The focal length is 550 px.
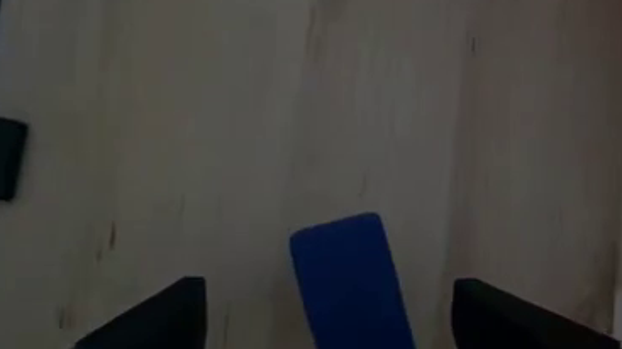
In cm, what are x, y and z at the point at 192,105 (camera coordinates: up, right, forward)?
(2.1, -3.6, 16.8)

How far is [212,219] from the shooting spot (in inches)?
6.36

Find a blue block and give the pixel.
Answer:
(356, 302)

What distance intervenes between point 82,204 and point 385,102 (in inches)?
3.81

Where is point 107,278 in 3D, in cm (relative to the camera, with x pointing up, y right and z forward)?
(-3.1, -6.1, 16.1)

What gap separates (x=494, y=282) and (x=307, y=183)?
0.192ft

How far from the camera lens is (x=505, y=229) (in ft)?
0.509

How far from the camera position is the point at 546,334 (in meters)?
0.079

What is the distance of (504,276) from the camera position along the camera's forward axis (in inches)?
6.02

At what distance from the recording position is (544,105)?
0.160 m

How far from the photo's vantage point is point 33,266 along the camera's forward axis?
0.536 feet

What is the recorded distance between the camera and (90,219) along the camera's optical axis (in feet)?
0.540

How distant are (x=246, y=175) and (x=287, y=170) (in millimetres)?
12

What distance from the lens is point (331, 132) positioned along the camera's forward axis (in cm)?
16.3

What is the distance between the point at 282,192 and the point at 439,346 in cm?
6.2
